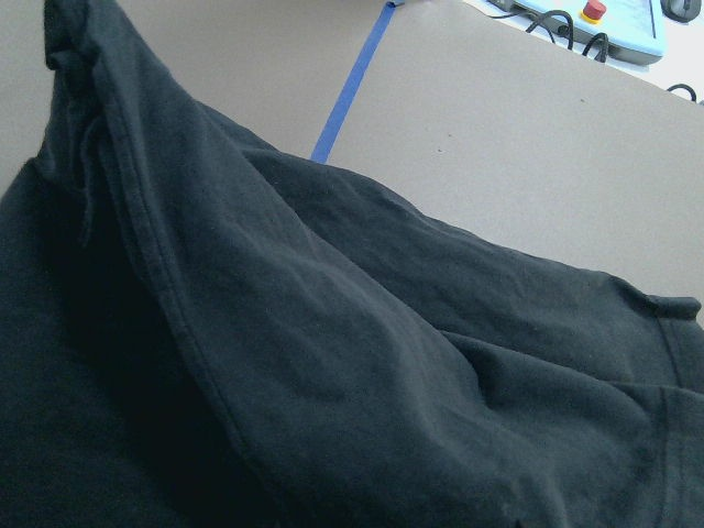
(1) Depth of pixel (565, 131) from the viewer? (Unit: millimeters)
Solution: approximately 407 millimeters
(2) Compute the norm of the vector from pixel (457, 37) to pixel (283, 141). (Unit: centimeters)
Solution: approximately 22.0 centimeters
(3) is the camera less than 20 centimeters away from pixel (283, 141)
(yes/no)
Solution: no
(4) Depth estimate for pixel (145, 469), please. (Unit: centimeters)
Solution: approximately 16.5 centimeters
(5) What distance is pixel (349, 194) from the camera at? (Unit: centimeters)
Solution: approximately 27.9 centimeters
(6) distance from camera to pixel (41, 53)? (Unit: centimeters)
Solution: approximately 30.5 centimeters
